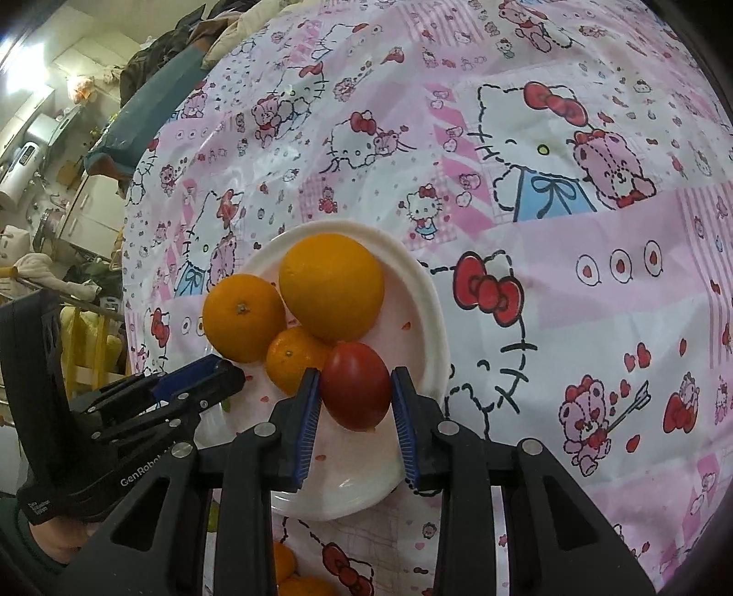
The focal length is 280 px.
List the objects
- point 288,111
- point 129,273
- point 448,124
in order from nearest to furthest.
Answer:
point 448,124, point 288,111, point 129,273

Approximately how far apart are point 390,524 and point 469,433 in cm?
10.5

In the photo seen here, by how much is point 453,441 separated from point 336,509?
9.6 centimetres

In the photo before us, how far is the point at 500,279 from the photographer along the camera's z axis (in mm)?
132

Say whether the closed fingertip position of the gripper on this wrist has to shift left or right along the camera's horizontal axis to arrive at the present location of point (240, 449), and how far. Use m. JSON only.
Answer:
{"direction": "left", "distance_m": 0.032}

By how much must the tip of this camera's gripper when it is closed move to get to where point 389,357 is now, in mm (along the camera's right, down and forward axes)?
(18, -6, 31)

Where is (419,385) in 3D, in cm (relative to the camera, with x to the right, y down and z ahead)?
(3.2, 4.0, 13.4)

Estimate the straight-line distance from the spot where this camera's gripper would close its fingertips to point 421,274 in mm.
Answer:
63

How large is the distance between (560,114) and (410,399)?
0.207 m

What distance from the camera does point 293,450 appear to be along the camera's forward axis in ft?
0.230

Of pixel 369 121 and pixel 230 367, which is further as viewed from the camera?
pixel 369 121

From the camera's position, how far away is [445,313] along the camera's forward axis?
0.480ft

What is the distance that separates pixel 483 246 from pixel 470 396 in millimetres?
80

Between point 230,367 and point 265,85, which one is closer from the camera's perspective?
point 230,367

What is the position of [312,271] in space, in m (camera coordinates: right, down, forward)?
(-0.022, -0.017, 0.144)

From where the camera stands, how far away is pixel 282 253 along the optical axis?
8.28 inches

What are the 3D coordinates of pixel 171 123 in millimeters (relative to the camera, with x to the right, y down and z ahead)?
(-308, -305, 325)

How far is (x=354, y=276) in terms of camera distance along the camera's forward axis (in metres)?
0.142

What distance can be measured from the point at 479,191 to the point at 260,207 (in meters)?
0.187

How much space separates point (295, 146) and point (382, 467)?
10.84 inches

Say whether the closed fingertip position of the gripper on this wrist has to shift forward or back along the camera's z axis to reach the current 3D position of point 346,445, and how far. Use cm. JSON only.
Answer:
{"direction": "forward", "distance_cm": 2.7}

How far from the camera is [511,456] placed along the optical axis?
0.212ft

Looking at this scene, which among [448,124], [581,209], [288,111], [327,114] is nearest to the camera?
[581,209]

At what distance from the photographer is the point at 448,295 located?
148 mm

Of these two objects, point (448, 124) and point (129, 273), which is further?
point (129, 273)

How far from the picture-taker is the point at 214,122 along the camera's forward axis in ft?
1.130

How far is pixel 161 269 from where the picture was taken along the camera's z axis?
0.293 m
